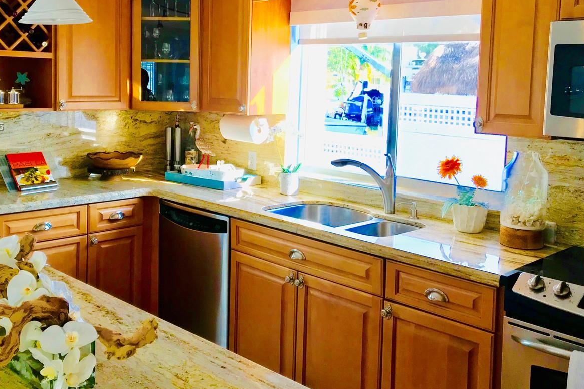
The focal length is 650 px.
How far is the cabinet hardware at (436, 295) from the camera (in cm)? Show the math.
Endpoints: (423, 294), (447, 296)
Physical size ≈ 8.8 cm
Size in the image = √((447 − 423)² + (296 − 294)²) = 24 px
Distance from the camera = focal length × physical size / size in the image = 650 × 8.8 / 24 = 238.3 cm
